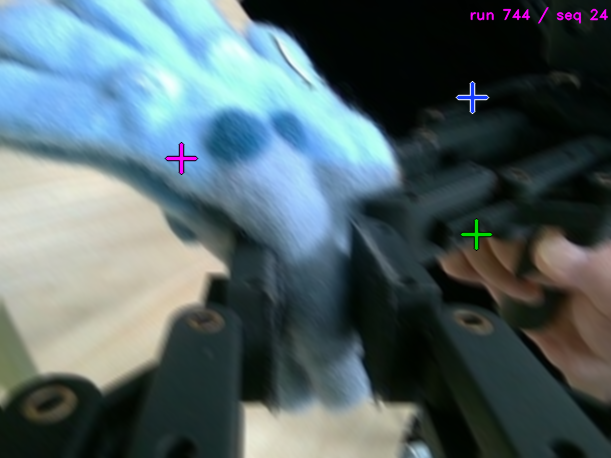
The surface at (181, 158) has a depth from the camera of 8.0 cm.
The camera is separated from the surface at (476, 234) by 12.6 cm.
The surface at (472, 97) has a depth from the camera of 18.0 cm.
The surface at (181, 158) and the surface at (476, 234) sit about 8.7 cm from each other.
